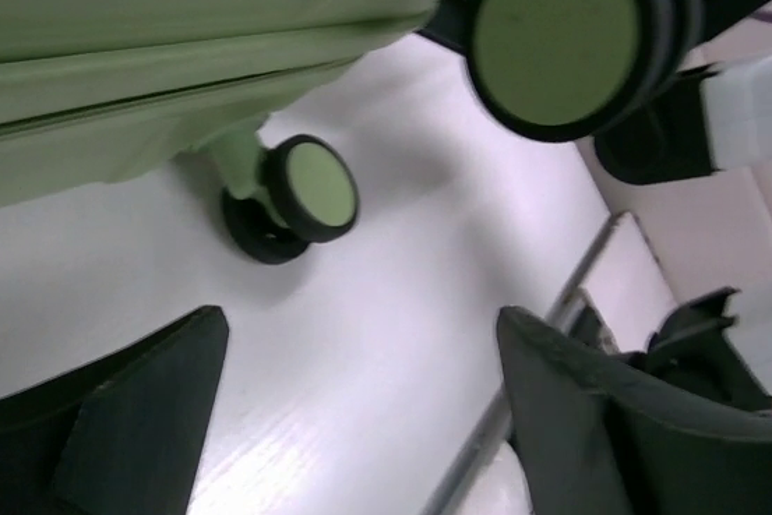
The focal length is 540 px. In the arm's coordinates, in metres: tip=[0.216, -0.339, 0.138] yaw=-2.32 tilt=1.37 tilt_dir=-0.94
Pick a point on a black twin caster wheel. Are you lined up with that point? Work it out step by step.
Black twin caster wheel: at (303, 205)
Spot straight below the gripper: (168, 381)
Offset right in the image ≈ 0.033 m
Offset up in the image ≈ 0.082 m
Image right, in the arm's axes = (cos(yaw), sin(yaw)) = (cos(-2.32), sin(-2.32)) = (-0.681, -0.732)
Image up, in the arm's axes = (-sin(yaw), cos(yaw)) = (0.732, -0.681)
Move = offset right × image right + offset up × image up = 0.033 × (-0.681, -0.732) + 0.082 × (0.732, -0.681) = (0.038, -0.080) m
New position = tip + move = (0.216, -0.339) + (0.038, -0.080) = (0.254, -0.419) m
Distance to move = √(0.038² + (-0.080)²) = 0.089 m
Lined up (within 0.02 m)? 0.089 ≥ 0.02, so no
